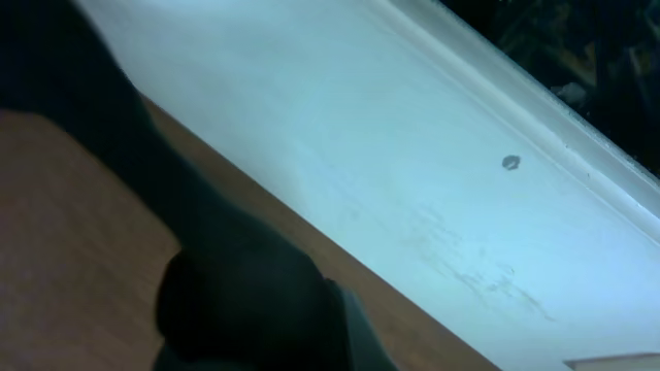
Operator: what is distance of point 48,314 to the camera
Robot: Point 48,314 sits about 39.0 centimeters away.
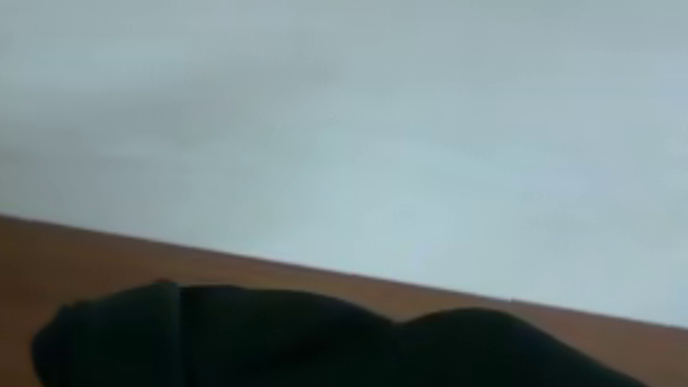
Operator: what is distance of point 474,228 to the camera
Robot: Point 474,228 sits about 67.9 centimeters away.
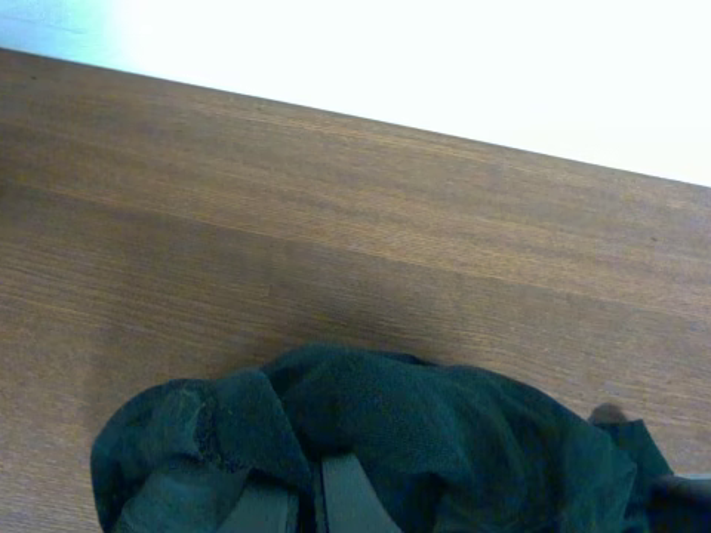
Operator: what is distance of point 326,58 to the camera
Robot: Point 326,58 sits about 41.9 centimeters away.
